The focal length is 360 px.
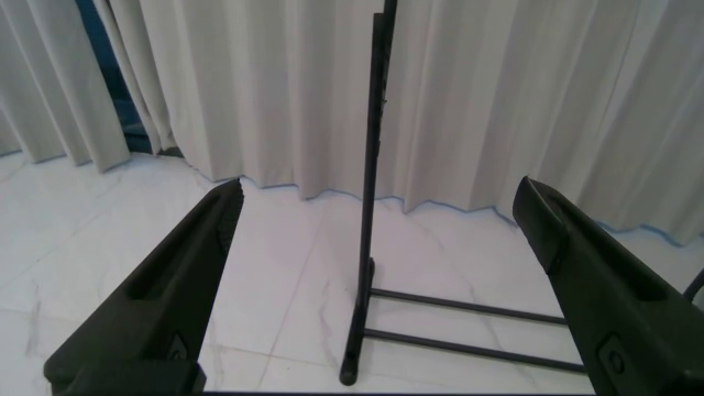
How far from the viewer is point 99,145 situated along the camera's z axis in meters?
1.493

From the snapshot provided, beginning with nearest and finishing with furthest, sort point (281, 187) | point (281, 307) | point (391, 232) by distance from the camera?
point (281, 307), point (391, 232), point (281, 187)

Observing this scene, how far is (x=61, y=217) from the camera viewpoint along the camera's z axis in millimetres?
1271

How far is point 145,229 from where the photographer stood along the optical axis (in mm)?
1240

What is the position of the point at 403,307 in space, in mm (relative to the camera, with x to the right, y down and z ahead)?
(149, 302, 1015)

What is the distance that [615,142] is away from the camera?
1190 mm

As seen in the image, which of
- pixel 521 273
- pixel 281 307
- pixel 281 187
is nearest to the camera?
pixel 281 307

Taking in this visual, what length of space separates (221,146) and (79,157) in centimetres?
66.4

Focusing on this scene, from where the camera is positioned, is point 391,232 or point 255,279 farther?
point 391,232

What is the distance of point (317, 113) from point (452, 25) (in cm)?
53.8

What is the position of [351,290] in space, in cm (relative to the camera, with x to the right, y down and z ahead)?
(0.2, 26.6, 105.9)

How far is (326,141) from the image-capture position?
4.563ft

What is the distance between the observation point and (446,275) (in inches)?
44.72

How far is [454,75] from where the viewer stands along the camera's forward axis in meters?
1.194

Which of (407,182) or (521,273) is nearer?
(521,273)

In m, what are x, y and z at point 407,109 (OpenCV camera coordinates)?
(0.200, -0.324, 1.262)

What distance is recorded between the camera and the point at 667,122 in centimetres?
113.4

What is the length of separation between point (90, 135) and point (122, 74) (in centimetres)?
29.3

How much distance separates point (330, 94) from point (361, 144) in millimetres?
216

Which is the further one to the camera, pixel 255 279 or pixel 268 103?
pixel 268 103

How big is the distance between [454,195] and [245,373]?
97.9 centimetres

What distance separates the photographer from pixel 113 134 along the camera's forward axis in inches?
60.27

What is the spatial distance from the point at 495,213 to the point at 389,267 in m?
0.552
